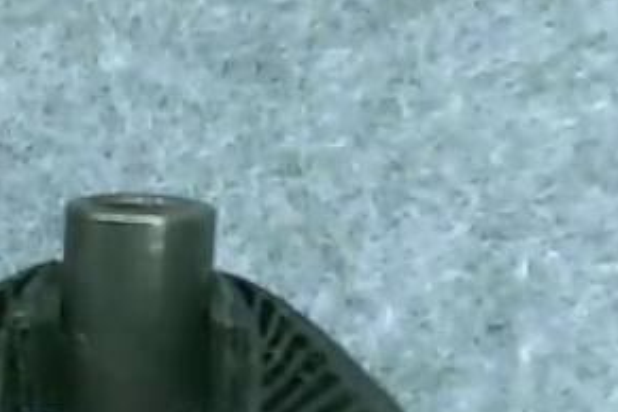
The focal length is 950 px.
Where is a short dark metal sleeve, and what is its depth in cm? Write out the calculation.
Location: (139, 249)
Endpoints: (67, 351), (207, 357)
Apparent span = √((207 − 67)² + (357 − 351)²) = 140 px
True span ≈ 1.7 cm
Distance = focal length × true span / apparent span = 950 × 1.7 / 140 = 11.5 cm
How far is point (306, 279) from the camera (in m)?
0.15
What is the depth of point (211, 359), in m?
0.12
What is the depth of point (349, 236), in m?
0.15
